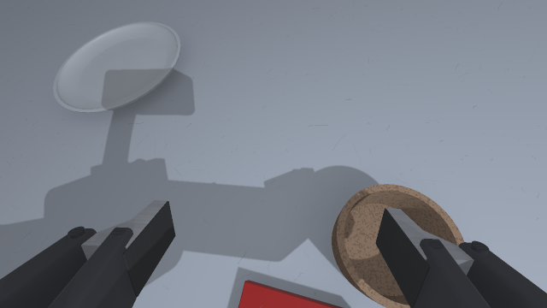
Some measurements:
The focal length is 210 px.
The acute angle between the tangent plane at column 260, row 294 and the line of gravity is 90 deg.
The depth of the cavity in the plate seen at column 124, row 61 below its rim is 8mm.
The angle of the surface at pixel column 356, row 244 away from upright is 90 deg.
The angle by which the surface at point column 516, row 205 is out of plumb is 90 deg.
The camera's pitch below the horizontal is 62 deg.
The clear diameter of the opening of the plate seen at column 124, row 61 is 143mm.
